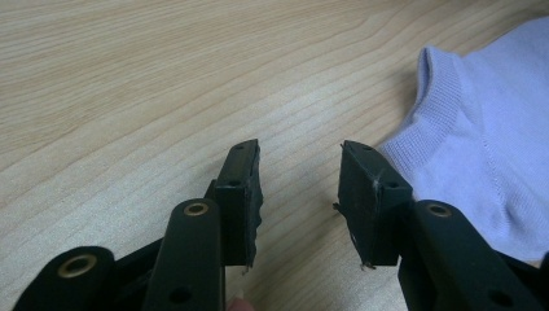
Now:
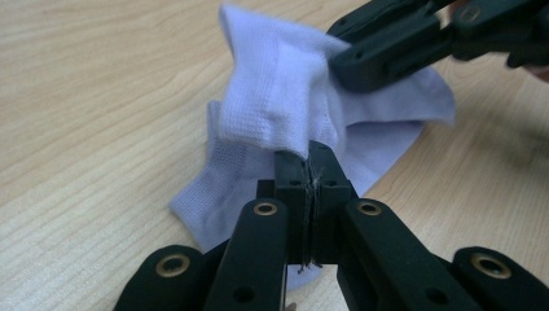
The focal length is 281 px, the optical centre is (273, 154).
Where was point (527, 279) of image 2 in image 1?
on the gripper
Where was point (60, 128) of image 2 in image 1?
[269, 53]
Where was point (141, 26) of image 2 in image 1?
out of view
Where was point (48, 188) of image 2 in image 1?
[267, 106]
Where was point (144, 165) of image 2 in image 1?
[350, 100]
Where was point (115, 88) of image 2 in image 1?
[312, 22]
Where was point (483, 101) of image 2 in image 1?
out of view
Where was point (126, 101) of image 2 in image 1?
[324, 36]
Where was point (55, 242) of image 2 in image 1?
[280, 157]
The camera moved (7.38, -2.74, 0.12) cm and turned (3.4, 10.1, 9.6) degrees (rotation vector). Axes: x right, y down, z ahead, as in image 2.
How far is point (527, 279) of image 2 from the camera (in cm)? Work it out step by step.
Match in image 1: it moves with the camera, so can't triangulate
Depth by eye ~ 5.0 cm
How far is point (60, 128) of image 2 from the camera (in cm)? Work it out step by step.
Match in image 1: (269, 53)
Lens distortion: small
Corrected for the turn = (269, 53) rotated by (-3.4, -10.1, -9.6) degrees = (204, 76)
Parallax in x = 204 - 60 = 144 px
Pixels from centre = 204 - 273 = -69 px
Depth = (focal length * move right - pixels from centre * move ahead) / parallax = (281 * 7.38 - (-69) * 0.12) / 144 = (2073.78 - (-8.28)) / 144 = 2082.06 / 144 = 14.5 cm
